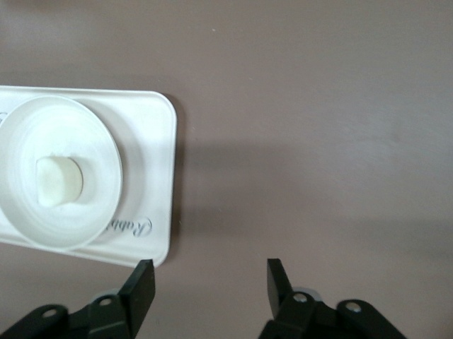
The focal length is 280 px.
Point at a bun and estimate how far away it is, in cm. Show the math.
Location: (58, 182)
Edges: (59, 156), (59, 205)
Size in the image = 205 - 156 = 49 px
Actual size ~ 6.1 cm
Distance from the camera = focal length * actual size / size in the image = 280 * 6.1 / 49 = 34.9 cm
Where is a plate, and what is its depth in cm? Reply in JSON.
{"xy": [88, 138], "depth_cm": 35.6}
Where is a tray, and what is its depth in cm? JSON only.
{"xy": [153, 176], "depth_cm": 34.2}
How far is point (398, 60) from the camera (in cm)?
27.6
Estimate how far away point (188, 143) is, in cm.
33.2
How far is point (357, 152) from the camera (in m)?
0.291
